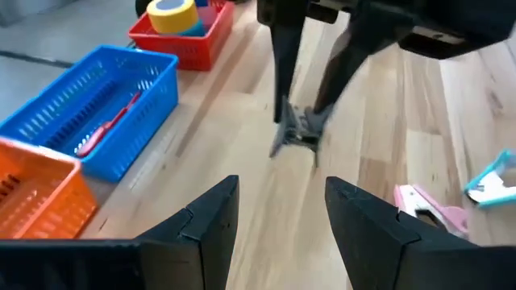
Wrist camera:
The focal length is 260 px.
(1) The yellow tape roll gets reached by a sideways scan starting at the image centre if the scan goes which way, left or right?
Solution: left
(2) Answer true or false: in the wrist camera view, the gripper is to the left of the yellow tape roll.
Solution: false
